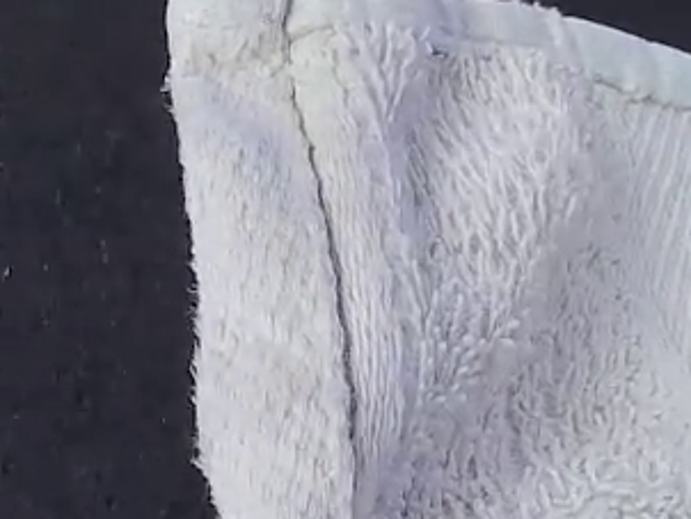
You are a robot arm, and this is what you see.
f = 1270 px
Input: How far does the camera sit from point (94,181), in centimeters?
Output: 19.2 cm, roughly.
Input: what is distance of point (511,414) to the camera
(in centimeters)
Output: 14.3 cm from the camera.
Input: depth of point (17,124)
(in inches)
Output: Estimated at 7.6 in.
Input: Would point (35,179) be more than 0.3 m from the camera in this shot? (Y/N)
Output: N.
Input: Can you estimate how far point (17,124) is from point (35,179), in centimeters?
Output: Around 1.0 cm, point to point.
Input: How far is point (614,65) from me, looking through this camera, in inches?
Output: 6.4 in or so.
